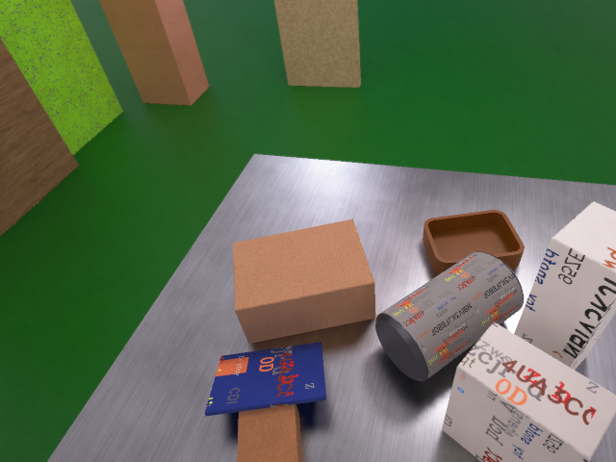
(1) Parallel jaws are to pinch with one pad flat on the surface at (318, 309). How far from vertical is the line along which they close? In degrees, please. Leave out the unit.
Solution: 90
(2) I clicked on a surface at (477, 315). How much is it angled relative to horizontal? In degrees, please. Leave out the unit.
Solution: 49
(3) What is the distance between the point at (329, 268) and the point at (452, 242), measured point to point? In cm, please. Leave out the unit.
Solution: 16.5
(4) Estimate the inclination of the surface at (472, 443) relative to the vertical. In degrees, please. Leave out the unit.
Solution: 0
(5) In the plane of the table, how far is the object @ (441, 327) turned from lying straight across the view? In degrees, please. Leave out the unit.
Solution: 33
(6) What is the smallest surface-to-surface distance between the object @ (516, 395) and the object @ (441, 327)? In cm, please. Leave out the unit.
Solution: 2.0
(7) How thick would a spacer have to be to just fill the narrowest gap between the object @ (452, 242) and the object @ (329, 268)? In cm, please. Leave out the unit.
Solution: 7.6
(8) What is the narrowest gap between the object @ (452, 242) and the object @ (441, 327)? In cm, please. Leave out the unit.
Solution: 1.0
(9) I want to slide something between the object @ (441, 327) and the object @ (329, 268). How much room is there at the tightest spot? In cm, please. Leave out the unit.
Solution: 1.9
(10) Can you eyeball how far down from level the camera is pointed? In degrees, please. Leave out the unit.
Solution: 44
